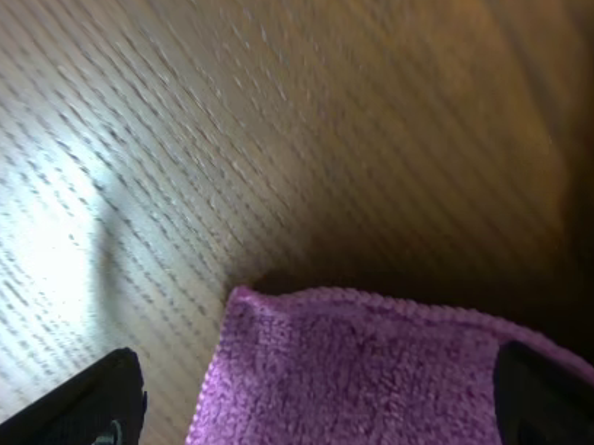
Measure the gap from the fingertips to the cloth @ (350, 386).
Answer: 2.4 centimetres.
